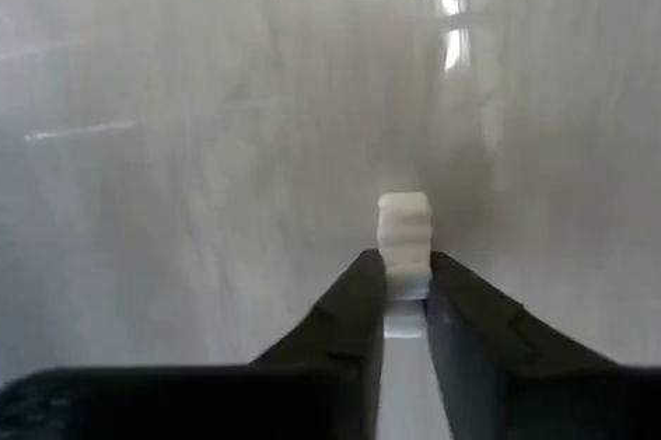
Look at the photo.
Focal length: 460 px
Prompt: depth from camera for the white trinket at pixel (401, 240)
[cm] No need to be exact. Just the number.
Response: 10

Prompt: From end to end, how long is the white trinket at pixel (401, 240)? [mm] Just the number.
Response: 34

